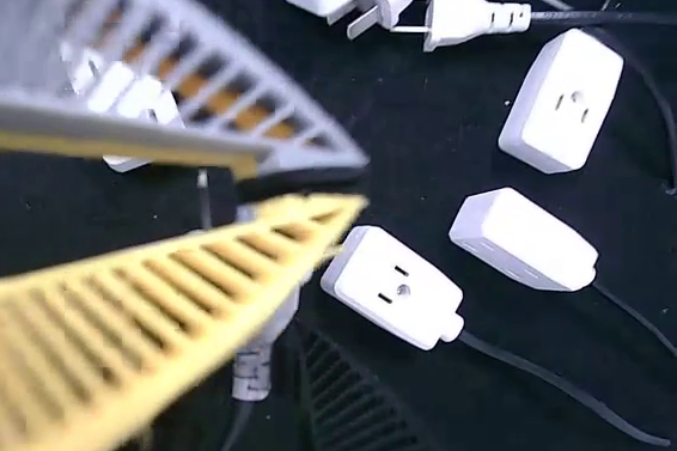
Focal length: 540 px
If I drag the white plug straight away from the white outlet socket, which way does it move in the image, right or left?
Left.

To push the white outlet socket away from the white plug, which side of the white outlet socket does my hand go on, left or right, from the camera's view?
Left.

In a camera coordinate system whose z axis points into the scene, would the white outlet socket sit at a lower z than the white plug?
No.

